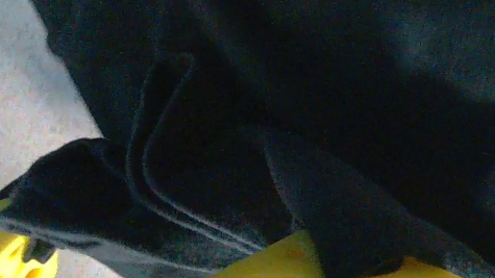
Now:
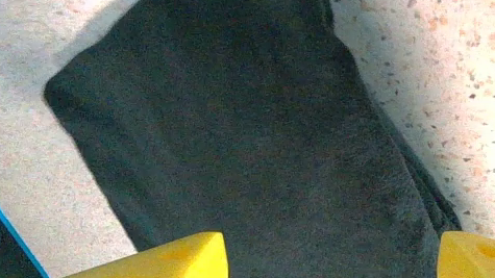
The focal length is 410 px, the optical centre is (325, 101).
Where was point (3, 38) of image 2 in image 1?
out of view
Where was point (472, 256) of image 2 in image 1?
on the gripper
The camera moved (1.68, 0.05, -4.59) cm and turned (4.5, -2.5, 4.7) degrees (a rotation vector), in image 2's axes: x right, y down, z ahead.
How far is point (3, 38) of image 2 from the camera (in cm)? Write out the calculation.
Same point in image 1: out of view, so can't triangulate
Depth by eye ≈ 31.1 cm
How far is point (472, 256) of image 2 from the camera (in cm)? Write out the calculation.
Same point in image 1: it moves with the camera, so can't triangulate
Depth by eye ≈ 7.6 cm
